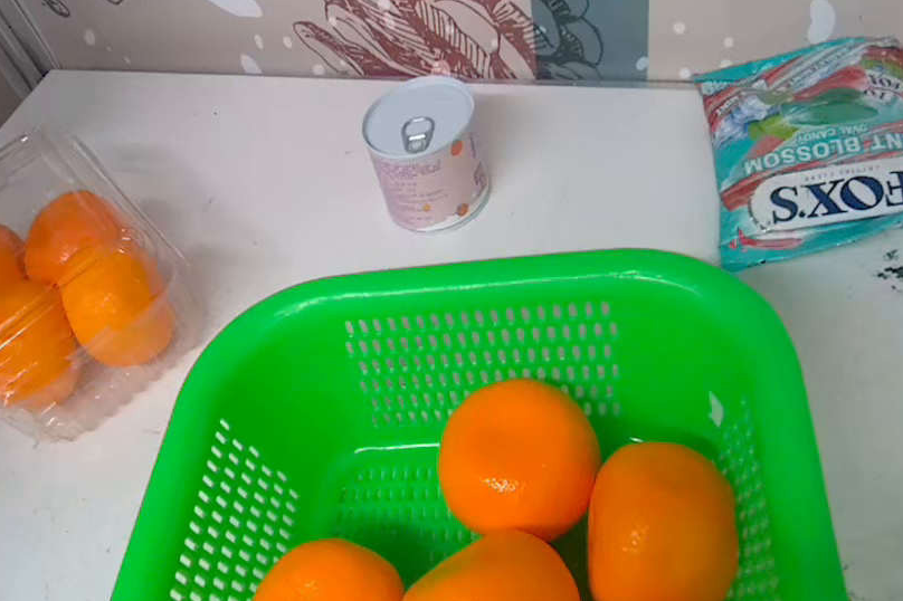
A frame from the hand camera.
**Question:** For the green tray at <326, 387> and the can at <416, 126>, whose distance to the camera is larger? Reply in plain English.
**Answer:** When the green tray at <326, 387> and the can at <416, 126> are compared by camera distance, the farther is the can.

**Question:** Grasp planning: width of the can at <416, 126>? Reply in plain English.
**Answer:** The real-world width of the can at <416, 126> is close to 2.6 inches.

